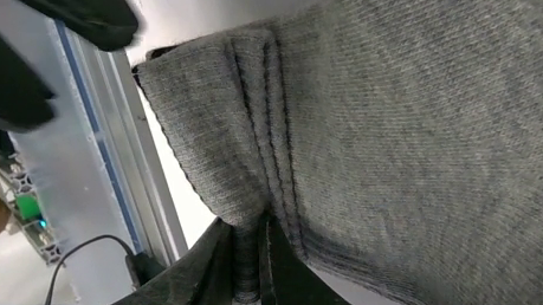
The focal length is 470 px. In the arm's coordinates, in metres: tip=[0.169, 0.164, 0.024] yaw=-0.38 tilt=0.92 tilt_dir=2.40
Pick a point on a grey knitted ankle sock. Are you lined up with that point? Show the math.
Grey knitted ankle sock: at (428, 124)
Where the gripper would land if it went straight down: (270, 212)
Gap right in the image: about 0.049 m
Gap up in the image: about 0.054 m
Image right, in the arm's axes = (cos(yaw), sin(yaw)) = (cos(-0.38), sin(-0.38)) = (0.929, -0.371)
Image up, in the arm's axes = (-sin(yaw), cos(yaw)) = (0.371, 0.929)
Move = gap right * image right + gap up * image up = 0.049 * (0.929, -0.371) + 0.054 * (0.371, 0.929) = (0.066, 0.032) m
Target = tip + move = (0.169, 0.164) + (0.066, 0.032) = (0.235, 0.196) m
Distance to move = sqrt(0.066^2 + 0.032^2) = 0.073 m
Lined up (within 0.02 m)? 0.073 >= 0.02, so no
